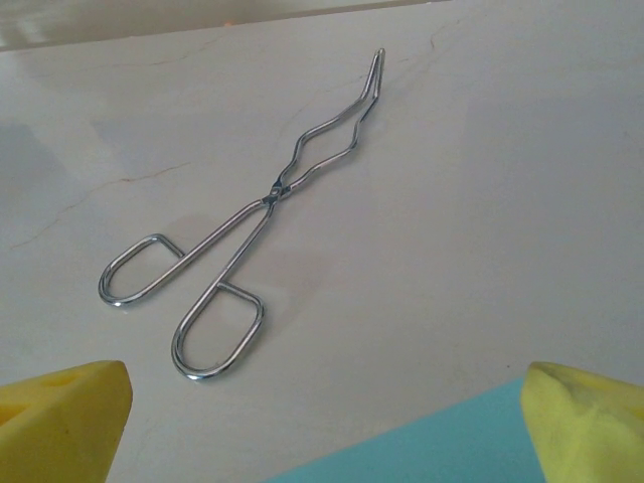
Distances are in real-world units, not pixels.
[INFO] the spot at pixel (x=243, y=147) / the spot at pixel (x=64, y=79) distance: 10.2 inches
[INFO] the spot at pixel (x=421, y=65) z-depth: 11.6 inches
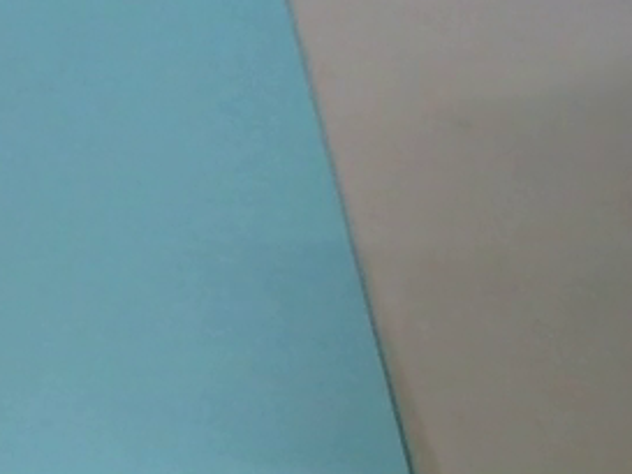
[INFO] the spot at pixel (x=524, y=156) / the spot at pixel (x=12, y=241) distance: 2.7 inches
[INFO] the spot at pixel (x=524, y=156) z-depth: 3.1 inches
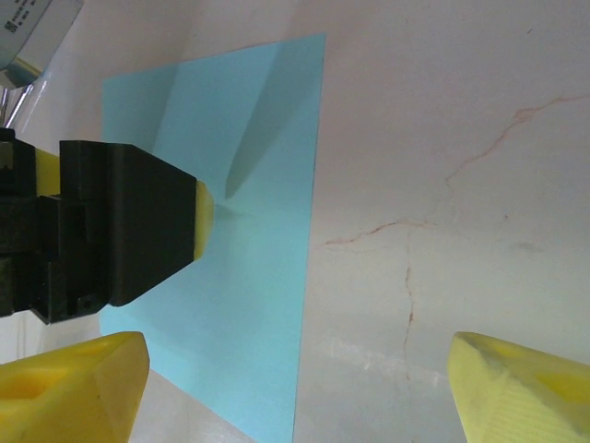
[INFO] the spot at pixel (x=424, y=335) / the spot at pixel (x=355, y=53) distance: 4.3 inches
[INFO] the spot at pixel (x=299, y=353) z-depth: 6.5 inches
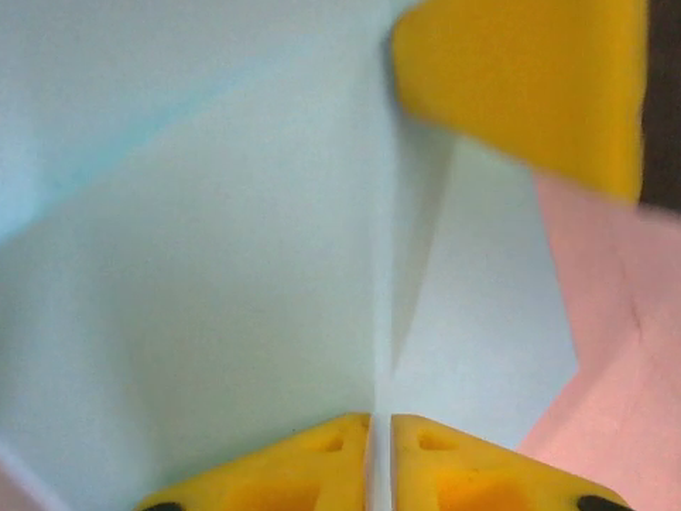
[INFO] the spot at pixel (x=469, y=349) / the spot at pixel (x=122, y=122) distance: 3.0 inches
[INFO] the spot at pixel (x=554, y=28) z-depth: 2.4 inches
